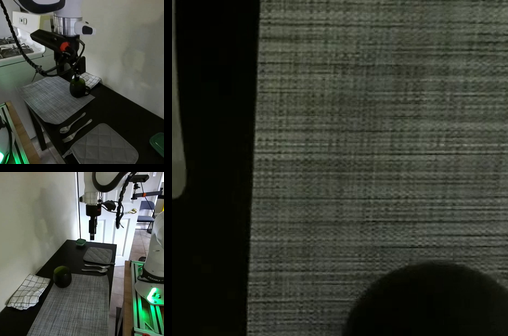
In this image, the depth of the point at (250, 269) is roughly 0.45 m.
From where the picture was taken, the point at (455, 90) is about 0.44 m away.
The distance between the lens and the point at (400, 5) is 0.42 m.
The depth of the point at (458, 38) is 0.43 m.
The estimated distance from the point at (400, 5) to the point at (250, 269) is 0.16 m.
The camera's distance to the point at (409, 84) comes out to 0.43 m.
